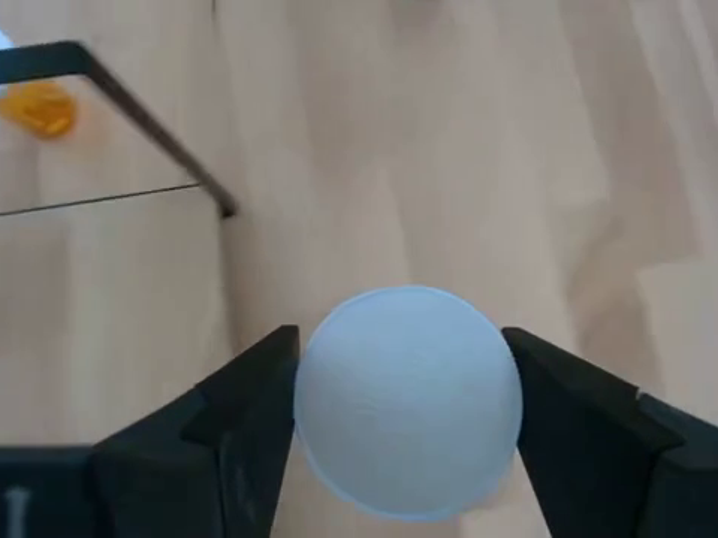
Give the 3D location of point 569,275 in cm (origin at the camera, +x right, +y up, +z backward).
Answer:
(13.5, -0.4, -31.1)

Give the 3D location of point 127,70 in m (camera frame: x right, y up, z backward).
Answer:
(-0.164, 0.141, -0.339)

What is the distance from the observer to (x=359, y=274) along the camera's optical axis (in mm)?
315

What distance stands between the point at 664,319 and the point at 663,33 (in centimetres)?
19.8

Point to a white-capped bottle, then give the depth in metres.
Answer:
(407, 402), 0.091 metres

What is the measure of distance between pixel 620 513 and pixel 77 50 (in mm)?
178

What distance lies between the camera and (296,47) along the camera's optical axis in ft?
1.110

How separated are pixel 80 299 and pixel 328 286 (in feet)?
0.475

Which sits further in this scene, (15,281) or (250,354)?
(15,281)

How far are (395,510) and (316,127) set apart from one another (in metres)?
0.281

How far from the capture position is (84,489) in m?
0.034

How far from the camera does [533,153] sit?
0.323 m

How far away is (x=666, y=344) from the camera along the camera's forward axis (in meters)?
0.303

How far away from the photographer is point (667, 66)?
12.99 inches

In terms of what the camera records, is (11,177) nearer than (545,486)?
No

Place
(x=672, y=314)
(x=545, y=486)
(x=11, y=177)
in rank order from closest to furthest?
(x=545, y=486), (x=672, y=314), (x=11, y=177)

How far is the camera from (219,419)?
0.064m

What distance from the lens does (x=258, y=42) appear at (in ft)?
1.114
